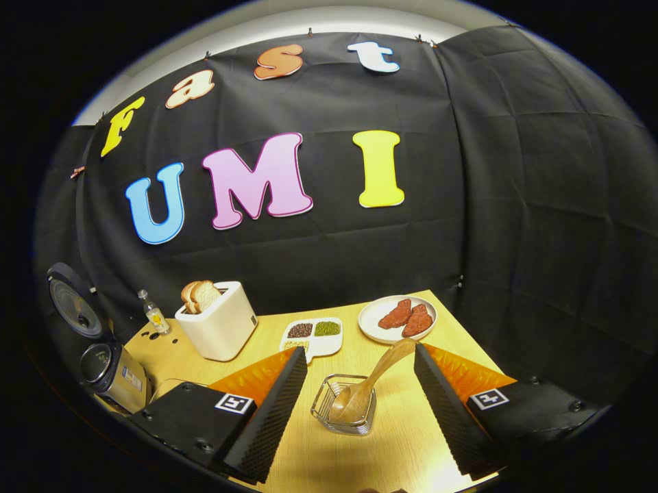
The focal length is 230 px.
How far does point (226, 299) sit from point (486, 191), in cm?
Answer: 96.3 centimetres.
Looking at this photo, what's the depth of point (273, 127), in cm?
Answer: 61.3 centimetres.
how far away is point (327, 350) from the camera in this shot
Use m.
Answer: 0.438 metres.
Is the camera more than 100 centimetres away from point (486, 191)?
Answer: No.
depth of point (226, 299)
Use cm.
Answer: 49.7 centimetres.
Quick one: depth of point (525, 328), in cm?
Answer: 51.1 centimetres.
